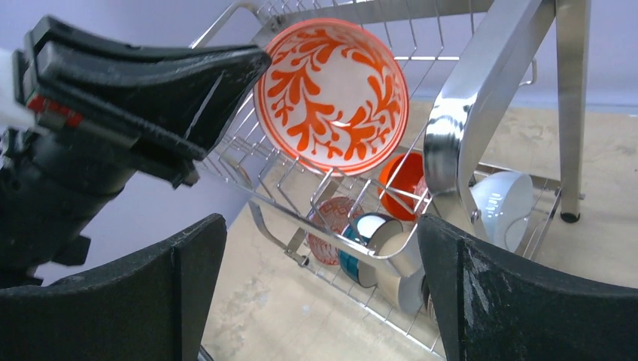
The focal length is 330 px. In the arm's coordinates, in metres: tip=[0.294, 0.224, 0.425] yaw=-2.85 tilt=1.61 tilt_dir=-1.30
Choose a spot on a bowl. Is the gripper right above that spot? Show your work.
Bowl: pixel (333, 97)
Spot straight below the gripper: below the picture
Offset right in the picture ~ -0.007 m
Offset up in the picture ~ 0.140 m
Picture right, in the arm's axes = (cos(yaw), sin(yaw)) = (cos(-2.85), sin(-2.85)) = (-0.958, -0.287)
Picture up, in the arm's axes = (-sin(yaw), cos(yaw)) = (0.287, -0.958)
Move = offset right * picture right + offset up * picture up = -0.007 * (-0.958, -0.287) + 0.140 * (0.287, -0.958) = (0.047, -0.132) m
Target = tip + move = (0.294, 0.224) + (0.047, -0.132) = (0.341, 0.092) m
Distance to move = sqrt(0.047**2 + (-0.132)**2) = 0.140 m
Lined up (within 0.02 m)? 0.140 >= 0.02, so no
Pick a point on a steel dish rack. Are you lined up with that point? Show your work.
Steel dish rack: pixel (481, 74)
Spot straight below the gripper: below the picture
Offset right in the picture ~ 0.086 m
Offset up in the picture ~ 0.050 m
Picture right, in the arm's axes = (cos(yaw), sin(yaw)) = (cos(-2.85), sin(-2.85)) = (-0.958, -0.287)
Picture up, in the arm's axes = (-sin(yaw), cos(yaw)) = (0.287, -0.958)
Move = offset right * picture right + offset up * picture up = 0.086 * (-0.958, -0.287) + 0.050 * (0.287, -0.958) = (-0.068, -0.073) m
Target = tip + move = (0.294, 0.224) + (-0.068, -0.073) = (0.226, 0.151) m
Distance to move = sqrt((-0.068)**2 + (-0.073)**2) = 0.100 m
Lined up (within 0.02 m)? 0.100 >= 0.02, so no
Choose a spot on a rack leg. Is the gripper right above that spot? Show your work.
Rack leg: pixel (570, 45)
Spot straight below the gripper: below the picture
Offset right in the picture ~ 0.172 m
Offset up in the picture ~ 0.168 m
Picture right, in the arm's axes = (cos(yaw), sin(yaw)) = (cos(-2.85), sin(-2.85)) = (-0.958, -0.287)
Picture up, in the arm's axes = (-sin(yaw), cos(yaw)) = (0.287, -0.958)
Move = offset right * picture right + offset up * picture up = 0.172 * (-0.958, -0.287) + 0.168 * (0.287, -0.958) = (-0.117, -0.210) m
Target = tip + move = (0.294, 0.224) + (-0.117, -0.210) = (0.177, 0.014) m
Distance to move = sqrt((-0.117)**2 + (-0.210)**2) = 0.240 m
Lined up (within 0.02 m)? 0.240 >= 0.02, so no
